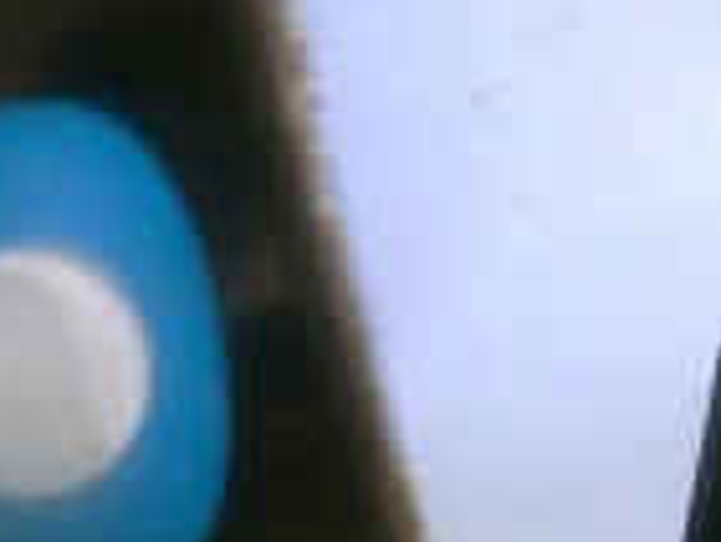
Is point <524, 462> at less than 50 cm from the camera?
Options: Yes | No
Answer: Yes
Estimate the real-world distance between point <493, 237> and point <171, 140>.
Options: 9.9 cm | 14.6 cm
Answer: 9.9 cm
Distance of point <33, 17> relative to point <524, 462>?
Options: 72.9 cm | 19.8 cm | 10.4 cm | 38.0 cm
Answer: 19.8 cm
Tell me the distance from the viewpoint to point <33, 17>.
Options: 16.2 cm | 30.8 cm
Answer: 30.8 cm
